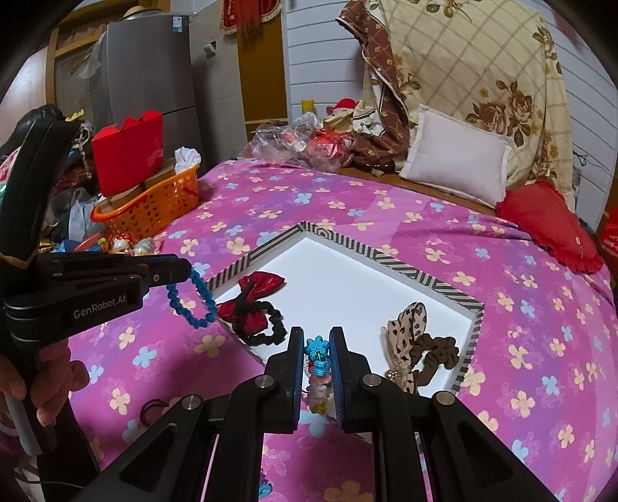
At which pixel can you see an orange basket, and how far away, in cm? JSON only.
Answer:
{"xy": [155, 205], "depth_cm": 47.6}

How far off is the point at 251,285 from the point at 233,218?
0.266m

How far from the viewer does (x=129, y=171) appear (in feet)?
1.314

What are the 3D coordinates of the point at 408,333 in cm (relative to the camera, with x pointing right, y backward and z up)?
(10.4, -23.5, -6.2)

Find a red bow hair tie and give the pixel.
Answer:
(262, 283)

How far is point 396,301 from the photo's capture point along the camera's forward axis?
0.316 m

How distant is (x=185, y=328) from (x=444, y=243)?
1.575ft

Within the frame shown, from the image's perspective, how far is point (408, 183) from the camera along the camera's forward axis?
2.457 ft

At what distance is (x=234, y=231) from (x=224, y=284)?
0.591 ft

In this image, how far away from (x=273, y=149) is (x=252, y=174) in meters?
0.170

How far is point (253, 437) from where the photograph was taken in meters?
0.050

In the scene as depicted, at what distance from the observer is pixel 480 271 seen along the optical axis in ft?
1.161

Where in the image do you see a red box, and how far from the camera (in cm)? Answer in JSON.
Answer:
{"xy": [129, 151], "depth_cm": 37.1}

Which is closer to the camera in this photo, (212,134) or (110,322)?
(110,322)

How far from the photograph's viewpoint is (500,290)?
1.043 ft

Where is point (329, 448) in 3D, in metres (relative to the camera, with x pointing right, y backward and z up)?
(0.018, -0.185, -0.167)

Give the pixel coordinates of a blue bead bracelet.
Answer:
(193, 305)

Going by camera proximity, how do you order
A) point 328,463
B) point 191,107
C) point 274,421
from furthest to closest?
1. point 191,107
2. point 328,463
3. point 274,421

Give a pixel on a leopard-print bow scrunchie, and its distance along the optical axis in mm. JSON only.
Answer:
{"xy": [413, 340], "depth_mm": 222}

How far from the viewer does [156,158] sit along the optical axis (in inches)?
18.52

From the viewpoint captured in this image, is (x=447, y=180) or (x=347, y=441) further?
(x=447, y=180)

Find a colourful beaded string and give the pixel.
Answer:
(319, 371)

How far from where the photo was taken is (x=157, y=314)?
317mm
